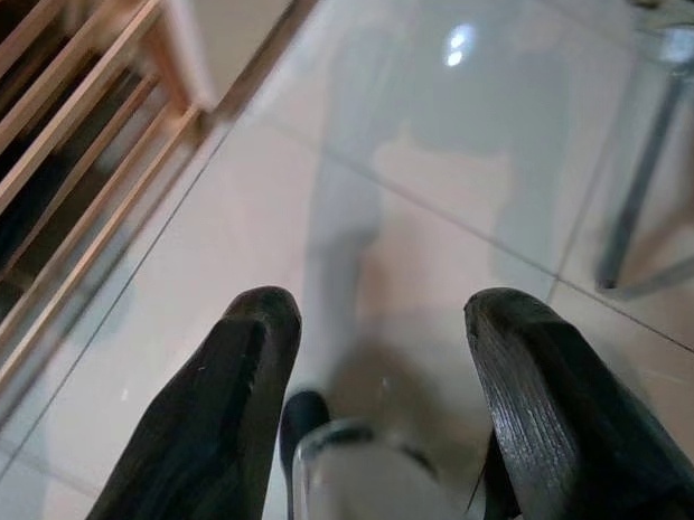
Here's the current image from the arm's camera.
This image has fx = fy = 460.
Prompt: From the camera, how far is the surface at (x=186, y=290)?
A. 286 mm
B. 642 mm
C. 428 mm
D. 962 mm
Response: B. 642 mm

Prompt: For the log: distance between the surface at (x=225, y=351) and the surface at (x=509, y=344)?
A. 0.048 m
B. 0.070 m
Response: A. 0.048 m

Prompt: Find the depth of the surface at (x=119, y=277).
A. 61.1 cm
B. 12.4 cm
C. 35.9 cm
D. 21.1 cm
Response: A. 61.1 cm

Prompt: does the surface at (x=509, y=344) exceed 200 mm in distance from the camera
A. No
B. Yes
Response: A. No

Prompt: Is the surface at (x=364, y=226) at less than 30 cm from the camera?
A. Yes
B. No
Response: B. No

